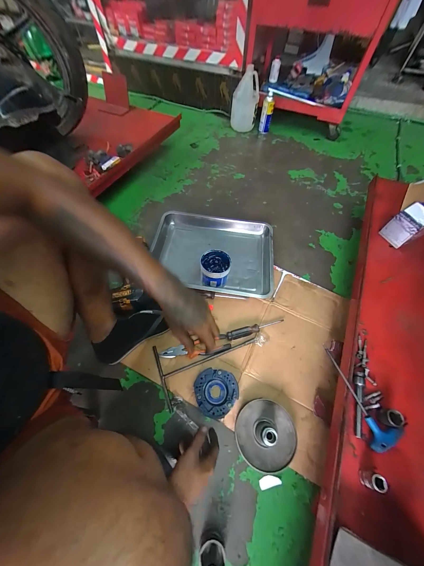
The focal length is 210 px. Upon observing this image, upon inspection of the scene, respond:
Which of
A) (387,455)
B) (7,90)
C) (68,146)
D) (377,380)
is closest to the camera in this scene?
(387,455)

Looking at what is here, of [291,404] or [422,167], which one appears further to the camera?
[422,167]

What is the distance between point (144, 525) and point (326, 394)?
56.8 centimetres

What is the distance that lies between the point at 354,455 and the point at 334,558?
0.148 meters

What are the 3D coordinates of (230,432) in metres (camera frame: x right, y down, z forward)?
(0.047, 0.379, 0.531)

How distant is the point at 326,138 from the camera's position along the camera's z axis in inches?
48.43

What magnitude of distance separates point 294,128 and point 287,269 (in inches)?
39.99

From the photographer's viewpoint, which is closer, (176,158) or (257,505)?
(257,505)

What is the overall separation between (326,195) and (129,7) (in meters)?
1.607

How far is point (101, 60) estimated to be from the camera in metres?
1.549

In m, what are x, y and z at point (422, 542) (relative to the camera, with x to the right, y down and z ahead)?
(0.339, 0.417, 0.336)

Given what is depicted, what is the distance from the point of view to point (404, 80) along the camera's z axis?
1438 millimetres

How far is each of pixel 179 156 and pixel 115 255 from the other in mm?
1005

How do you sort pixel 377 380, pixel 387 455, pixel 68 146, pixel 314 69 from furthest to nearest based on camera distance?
1. pixel 314 69
2. pixel 68 146
3. pixel 377 380
4. pixel 387 455

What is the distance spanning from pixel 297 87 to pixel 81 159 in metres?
1.245

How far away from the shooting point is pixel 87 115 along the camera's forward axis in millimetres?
1054

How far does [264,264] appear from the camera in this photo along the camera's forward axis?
761mm

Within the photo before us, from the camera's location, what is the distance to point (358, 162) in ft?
3.667

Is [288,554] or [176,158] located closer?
[288,554]

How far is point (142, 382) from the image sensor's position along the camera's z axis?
23.06 inches

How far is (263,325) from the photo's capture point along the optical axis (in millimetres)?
662

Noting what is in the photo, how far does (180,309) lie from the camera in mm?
371

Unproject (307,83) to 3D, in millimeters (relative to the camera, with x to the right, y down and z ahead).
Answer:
(549, -1148, 1203)
